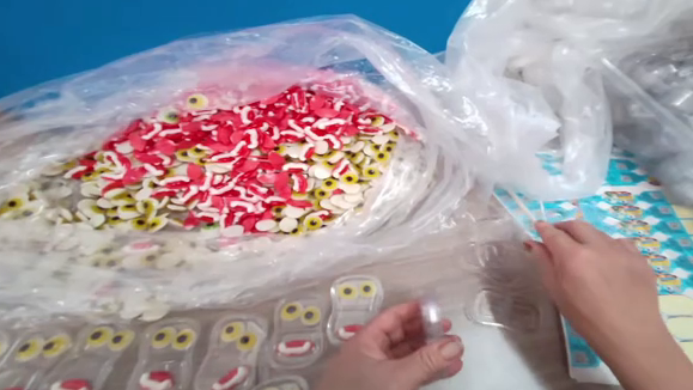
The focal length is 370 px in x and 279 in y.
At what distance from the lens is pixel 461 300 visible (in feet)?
1.308

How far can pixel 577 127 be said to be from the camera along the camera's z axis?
1.498 ft

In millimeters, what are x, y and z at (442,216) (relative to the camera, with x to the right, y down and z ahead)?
(100, 29, 381)

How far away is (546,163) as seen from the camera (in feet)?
1.580

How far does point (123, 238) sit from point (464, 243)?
37.7 centimetres

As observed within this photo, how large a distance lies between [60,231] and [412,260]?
37.5 centimetres

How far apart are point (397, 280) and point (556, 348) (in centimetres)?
17.4

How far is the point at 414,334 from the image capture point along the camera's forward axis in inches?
14.05

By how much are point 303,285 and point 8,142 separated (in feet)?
1.290

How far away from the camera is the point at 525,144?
318 mm

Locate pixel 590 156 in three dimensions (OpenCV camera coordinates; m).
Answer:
(0.322, -0.064, 0.442)

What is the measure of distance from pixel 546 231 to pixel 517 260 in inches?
3.89

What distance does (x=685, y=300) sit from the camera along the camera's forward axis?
368 mm

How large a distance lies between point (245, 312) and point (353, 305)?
0.104m

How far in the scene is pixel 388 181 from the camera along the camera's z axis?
43.1 centimetres

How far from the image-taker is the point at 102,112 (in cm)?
40.4

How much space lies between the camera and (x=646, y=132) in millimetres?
420

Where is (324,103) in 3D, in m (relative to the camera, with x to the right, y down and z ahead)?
(-0.026, -0.152, 0.459)
